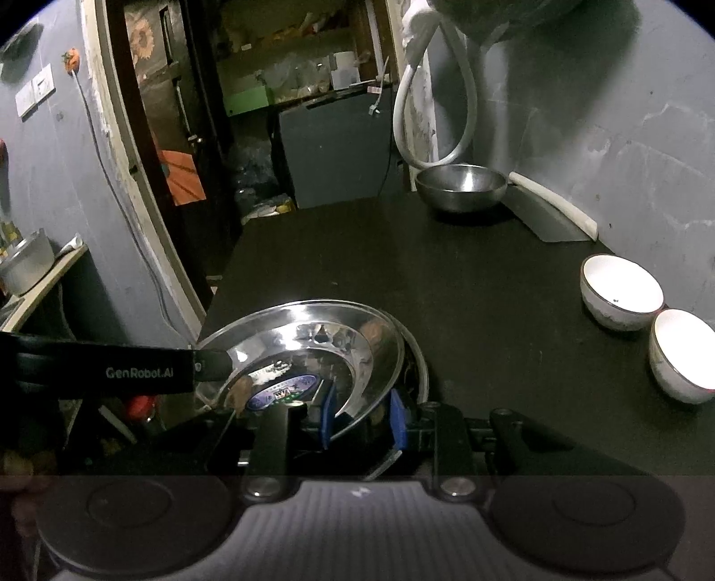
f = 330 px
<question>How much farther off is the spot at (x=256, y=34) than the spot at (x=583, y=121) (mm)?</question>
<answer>1018 millimeters behind.</answer>
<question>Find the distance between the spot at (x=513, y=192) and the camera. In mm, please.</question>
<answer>About 464 millimeters.</answer>
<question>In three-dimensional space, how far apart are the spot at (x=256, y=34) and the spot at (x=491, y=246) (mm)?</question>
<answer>It's about 1907 millimeters.</answer>
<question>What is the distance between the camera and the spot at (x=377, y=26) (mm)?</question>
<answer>Depth: 1317 millimeters.</answer>
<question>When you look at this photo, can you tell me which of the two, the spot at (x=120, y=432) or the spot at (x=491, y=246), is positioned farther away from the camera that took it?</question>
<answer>That would be the spot at (x=120, y=432).</answer>
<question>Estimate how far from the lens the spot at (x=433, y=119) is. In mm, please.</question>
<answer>About 651 millimeters.</answer>
